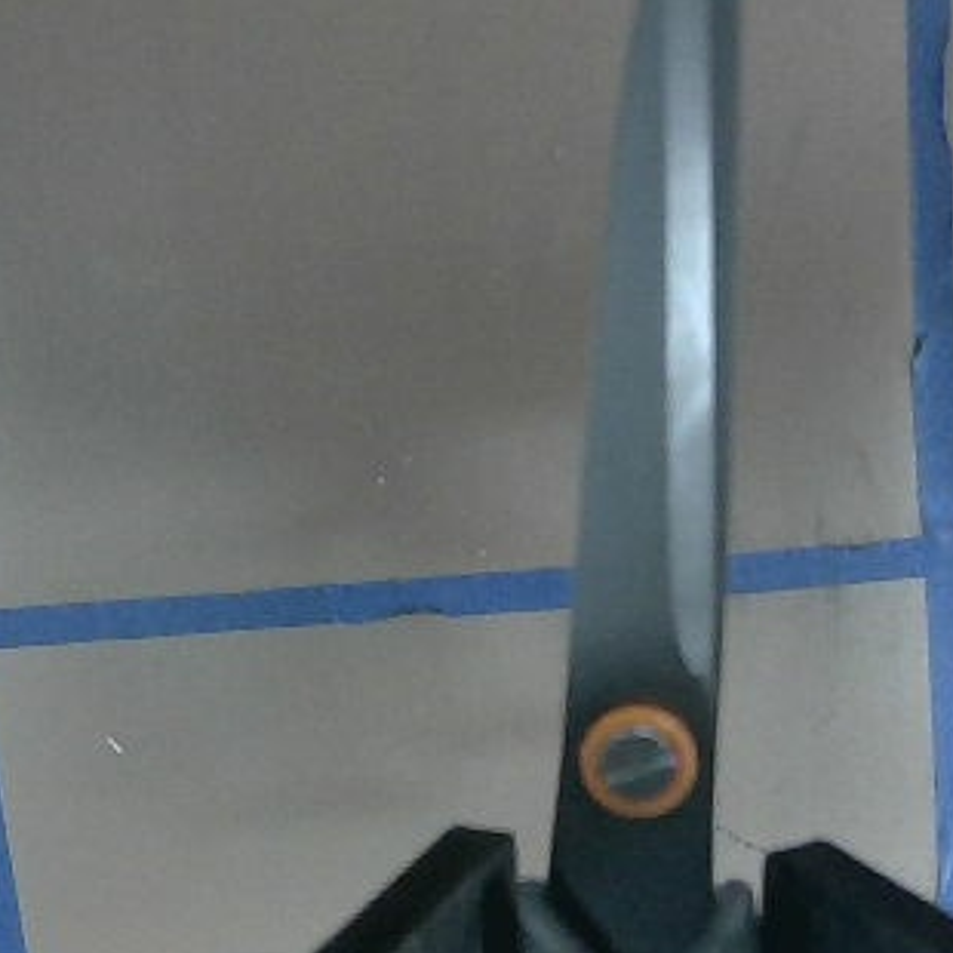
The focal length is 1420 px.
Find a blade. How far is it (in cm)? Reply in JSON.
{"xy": [637, 788], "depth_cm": 13.6}
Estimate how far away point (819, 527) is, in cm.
32.8
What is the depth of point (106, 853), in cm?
33.9
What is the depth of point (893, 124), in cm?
31.7
